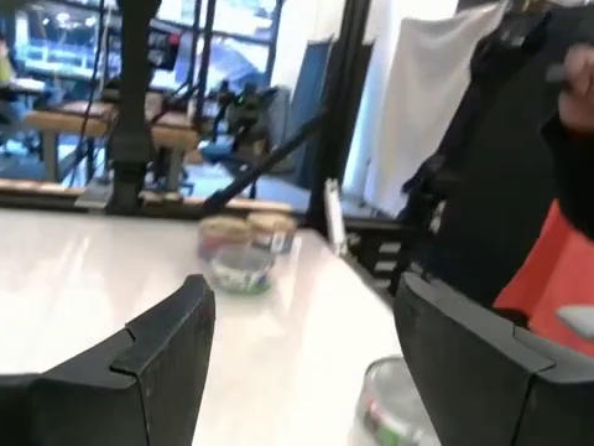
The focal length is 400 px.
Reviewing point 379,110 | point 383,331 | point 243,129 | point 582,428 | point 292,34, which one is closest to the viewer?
point 582,428

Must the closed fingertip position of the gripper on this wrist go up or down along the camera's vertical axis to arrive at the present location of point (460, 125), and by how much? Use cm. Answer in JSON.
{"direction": "up", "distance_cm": 20.4}

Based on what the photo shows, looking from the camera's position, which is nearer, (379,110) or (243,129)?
(243,129)

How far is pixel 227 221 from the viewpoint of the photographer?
24.54 inches

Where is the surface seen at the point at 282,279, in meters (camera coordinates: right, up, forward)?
(-0.021, -0.080, 0.571)

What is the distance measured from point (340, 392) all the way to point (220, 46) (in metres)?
4.36

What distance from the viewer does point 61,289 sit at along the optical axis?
436 millimetres

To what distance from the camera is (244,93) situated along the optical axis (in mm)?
2485

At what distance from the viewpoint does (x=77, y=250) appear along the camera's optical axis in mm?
534

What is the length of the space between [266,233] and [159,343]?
578mm

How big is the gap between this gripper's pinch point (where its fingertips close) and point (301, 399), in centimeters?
27.6

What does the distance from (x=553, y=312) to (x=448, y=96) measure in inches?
58.63

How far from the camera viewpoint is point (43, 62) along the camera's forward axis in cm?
323.3

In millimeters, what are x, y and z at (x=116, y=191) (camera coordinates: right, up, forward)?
(-321, 56, 691)

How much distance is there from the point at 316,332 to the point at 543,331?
2050mm

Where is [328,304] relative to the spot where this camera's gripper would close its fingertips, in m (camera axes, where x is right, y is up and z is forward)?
(0.038, -0.086, 0.418)

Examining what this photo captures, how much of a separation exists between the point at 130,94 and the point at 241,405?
509mm

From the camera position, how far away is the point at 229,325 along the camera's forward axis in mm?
439

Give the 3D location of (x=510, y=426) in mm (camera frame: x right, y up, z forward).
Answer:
(34, -32, 65)

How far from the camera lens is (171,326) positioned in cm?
7.4

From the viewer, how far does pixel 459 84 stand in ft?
8.71

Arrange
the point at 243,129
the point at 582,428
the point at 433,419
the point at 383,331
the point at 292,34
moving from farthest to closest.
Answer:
1. the point at 292,34
2. the point at 243,129
3. the point at 383,331
4. the point at 433,419
5. the point at 582,428

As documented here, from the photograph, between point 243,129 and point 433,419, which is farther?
point 243,129

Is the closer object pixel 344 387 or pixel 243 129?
pixel 344 387

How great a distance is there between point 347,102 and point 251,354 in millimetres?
522

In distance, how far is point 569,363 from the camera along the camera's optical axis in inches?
2.50

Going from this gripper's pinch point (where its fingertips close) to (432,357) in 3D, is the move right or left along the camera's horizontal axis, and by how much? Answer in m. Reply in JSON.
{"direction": "right", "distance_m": 0.027}
